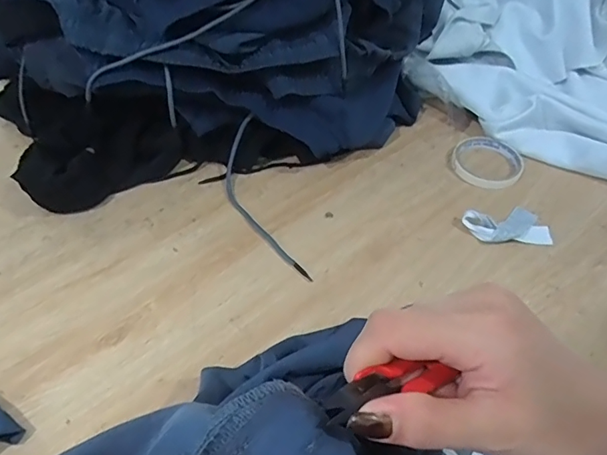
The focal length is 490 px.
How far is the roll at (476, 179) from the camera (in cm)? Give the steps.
Edge pixels: (450, 162), (523, 162)
Actual size ~ 9.6 cm
Apparent size = 523 - 450 = 73 px
Distance = focal length * actual size / apparent size = 490 * 9.6 / 73 = 64.4 cm
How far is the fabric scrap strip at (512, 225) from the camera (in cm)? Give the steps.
Edge pixels: (462, 223), (548, 227)
Actual size ~ 9.9 cm
Apparent size = sqrt((548 - 462)**2 + (227 - 223)**2) = 86 px
Distance = focal length * actual size / apparent size = 490 * 9.9 / 86 = 56.4 cm
